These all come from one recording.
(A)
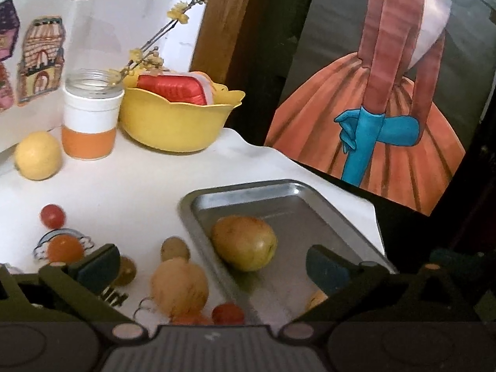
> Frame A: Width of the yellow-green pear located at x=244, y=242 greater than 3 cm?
Yes
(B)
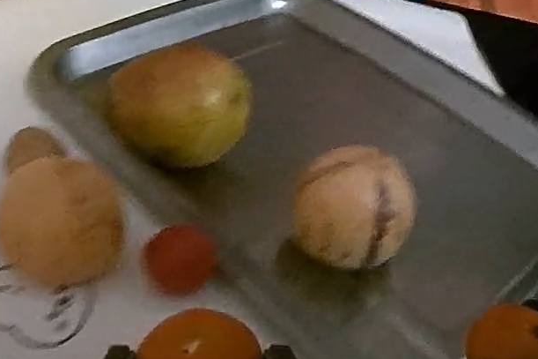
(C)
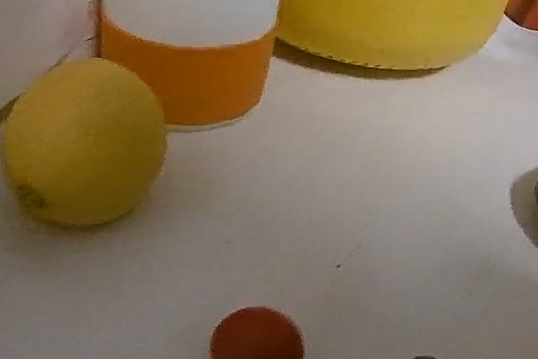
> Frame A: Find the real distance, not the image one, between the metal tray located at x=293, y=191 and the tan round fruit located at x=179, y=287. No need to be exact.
Roughly 26 cm
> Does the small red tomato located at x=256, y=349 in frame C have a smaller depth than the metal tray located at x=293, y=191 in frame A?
Yes
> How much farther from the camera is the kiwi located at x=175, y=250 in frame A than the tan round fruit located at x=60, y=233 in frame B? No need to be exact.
4 cm
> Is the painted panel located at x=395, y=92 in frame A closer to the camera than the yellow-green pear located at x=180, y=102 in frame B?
No
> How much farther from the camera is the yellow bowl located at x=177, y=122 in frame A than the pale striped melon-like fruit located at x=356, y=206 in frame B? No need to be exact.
16 cm
